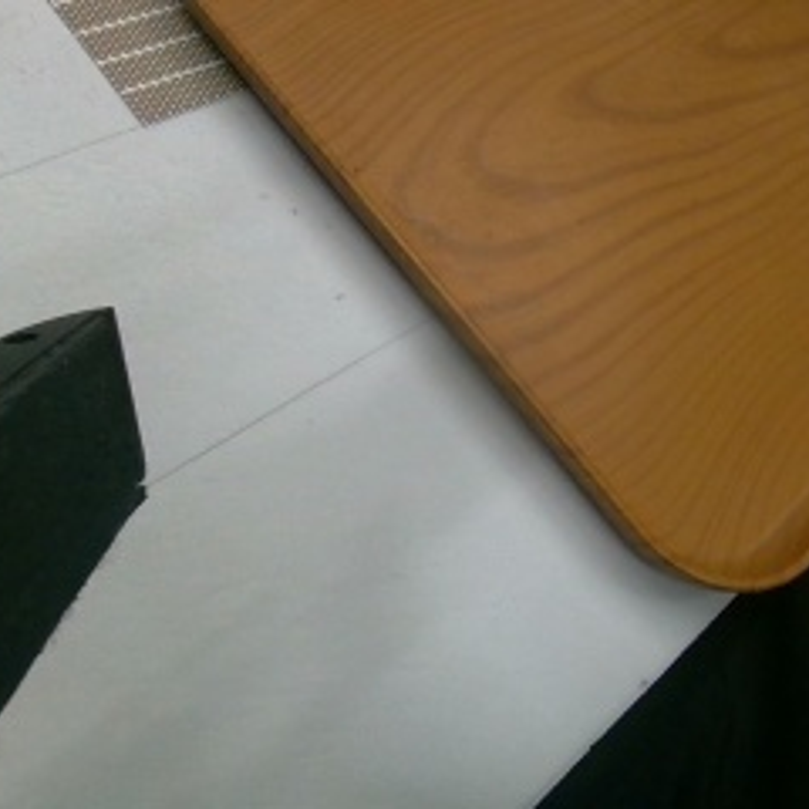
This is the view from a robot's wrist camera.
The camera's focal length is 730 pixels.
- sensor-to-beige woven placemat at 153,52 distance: 216 mm
